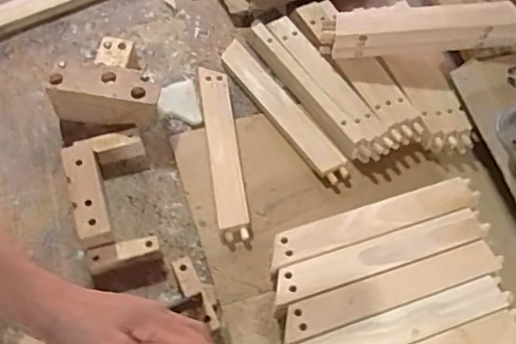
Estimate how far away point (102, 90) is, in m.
0.824
